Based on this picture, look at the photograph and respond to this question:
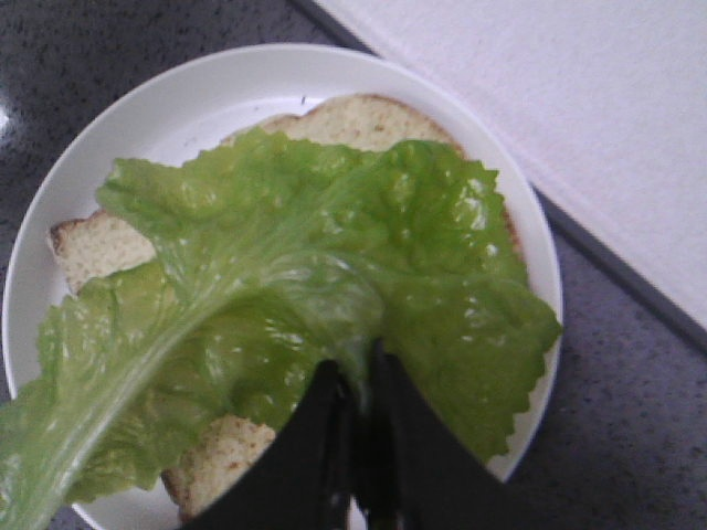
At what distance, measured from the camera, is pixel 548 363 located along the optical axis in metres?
0.171

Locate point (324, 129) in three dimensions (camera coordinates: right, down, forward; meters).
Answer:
(-0.009, -0.044, 0.195)

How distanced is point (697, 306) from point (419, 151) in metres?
0.118

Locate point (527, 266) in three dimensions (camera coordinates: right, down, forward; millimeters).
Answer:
(59, 5, 183)

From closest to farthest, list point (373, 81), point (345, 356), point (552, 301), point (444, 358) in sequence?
point (345, 356)
point (444, 358)
point (552, 301)
point (373, 81)

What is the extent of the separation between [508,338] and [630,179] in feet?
0.342

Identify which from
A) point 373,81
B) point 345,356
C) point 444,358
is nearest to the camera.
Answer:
point 345,356

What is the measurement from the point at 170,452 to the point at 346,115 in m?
0.124

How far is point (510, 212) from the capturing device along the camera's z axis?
0.615ft

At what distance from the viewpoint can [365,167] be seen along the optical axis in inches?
6.03

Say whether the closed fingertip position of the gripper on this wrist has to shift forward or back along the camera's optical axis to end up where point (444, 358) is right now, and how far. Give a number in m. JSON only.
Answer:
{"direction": "forward", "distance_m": 0.019}

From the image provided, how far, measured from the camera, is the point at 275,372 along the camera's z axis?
0.131 m

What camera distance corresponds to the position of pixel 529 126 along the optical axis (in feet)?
0.696

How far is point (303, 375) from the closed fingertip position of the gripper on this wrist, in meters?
0.020

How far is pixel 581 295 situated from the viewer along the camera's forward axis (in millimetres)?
200

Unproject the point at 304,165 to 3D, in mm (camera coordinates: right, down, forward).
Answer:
(-13, -25, 155)

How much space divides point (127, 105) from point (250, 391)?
127 mm

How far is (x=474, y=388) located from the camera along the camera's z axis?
136 millimetres

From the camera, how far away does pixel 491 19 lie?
0.741ft

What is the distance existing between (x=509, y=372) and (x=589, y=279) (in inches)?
3.20

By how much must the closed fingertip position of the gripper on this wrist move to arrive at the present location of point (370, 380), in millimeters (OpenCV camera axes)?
(1, -8, -15)

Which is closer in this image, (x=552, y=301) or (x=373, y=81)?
(x=552, y=301)

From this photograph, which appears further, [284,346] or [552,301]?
[552,301]

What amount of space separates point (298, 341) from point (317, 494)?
0.063 metres

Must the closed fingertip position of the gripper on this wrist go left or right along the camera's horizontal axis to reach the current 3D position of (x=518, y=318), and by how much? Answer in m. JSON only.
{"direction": "right", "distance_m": 0.041}

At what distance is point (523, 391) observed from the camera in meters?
0.141

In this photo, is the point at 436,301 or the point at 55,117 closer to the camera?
the point at 436,301
